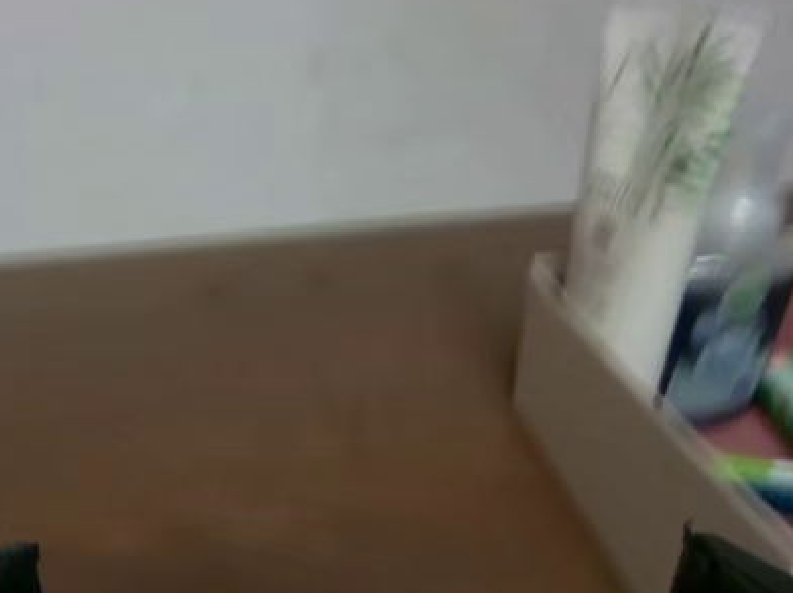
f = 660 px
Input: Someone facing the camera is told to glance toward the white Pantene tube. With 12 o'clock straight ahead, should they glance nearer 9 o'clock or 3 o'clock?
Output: 9 o'clock
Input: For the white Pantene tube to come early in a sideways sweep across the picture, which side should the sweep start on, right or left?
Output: right
